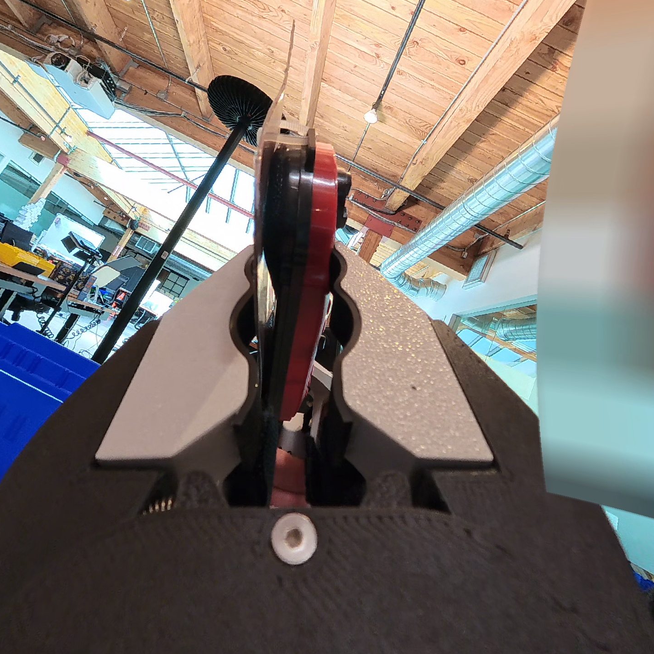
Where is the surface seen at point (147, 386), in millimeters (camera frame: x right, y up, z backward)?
(-37, -12, -75)

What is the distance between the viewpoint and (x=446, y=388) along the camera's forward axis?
8.0cm

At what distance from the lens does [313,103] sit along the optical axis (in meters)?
3.244

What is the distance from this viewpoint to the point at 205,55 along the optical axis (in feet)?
10.995

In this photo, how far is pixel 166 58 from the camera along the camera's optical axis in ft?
11.935

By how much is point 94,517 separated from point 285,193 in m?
0.084

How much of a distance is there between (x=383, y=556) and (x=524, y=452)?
1.31 inches

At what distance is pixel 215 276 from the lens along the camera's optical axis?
0.106 metres

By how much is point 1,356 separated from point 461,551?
66.7 cm

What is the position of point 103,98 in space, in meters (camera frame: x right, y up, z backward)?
(-2.471, 2.534, -3.585)

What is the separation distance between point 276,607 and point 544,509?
0.138 feet

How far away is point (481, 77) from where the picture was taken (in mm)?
2337

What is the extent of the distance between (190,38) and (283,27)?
91.0 centimetres

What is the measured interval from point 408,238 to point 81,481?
462.7cm

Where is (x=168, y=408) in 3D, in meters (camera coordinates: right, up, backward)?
(-0.031, -0.015, -0.071)

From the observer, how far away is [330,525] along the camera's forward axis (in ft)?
0.179

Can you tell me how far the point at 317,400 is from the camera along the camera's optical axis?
0.252 m

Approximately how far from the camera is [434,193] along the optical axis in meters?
4.127
